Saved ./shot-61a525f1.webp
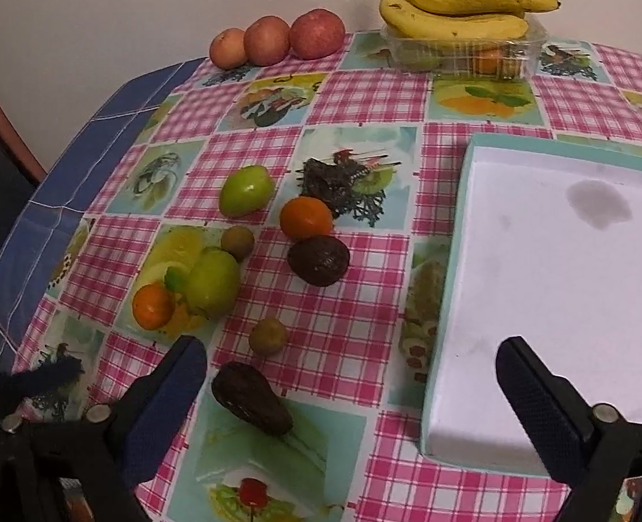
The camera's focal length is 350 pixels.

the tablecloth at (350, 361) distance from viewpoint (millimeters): 211
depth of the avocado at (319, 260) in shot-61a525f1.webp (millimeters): 222
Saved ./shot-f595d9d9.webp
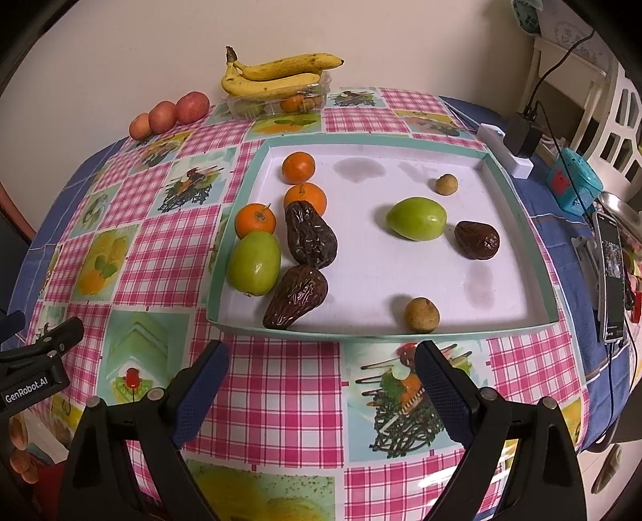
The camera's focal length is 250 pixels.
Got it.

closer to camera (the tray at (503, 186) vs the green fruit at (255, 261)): green fruit
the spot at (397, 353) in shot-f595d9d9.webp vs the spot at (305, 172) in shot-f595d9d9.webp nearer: spot at (397, 353) in shot-f595d9d9.webp
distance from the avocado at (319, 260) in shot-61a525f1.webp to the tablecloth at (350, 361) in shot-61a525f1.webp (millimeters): 66
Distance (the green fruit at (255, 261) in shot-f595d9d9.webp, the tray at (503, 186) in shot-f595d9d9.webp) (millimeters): 282
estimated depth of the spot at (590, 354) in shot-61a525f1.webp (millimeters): 161
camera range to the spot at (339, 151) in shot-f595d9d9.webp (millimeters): 271
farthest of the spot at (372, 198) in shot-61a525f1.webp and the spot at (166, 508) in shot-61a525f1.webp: spot at (372, 198) in shot-61a525f1.webp
